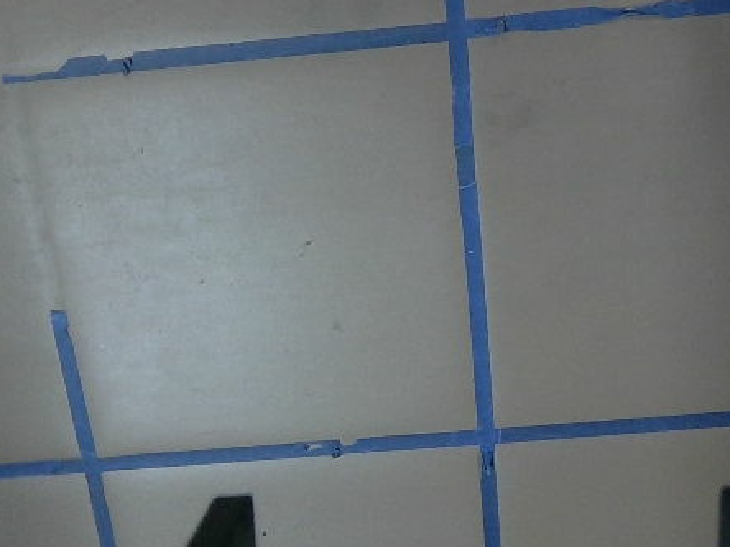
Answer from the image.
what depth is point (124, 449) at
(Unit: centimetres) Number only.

48.3

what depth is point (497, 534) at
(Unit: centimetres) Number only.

47.8

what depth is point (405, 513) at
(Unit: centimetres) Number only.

47.9

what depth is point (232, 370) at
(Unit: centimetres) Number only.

46.2

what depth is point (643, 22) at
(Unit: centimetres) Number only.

38.6

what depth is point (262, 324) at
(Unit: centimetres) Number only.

45.3

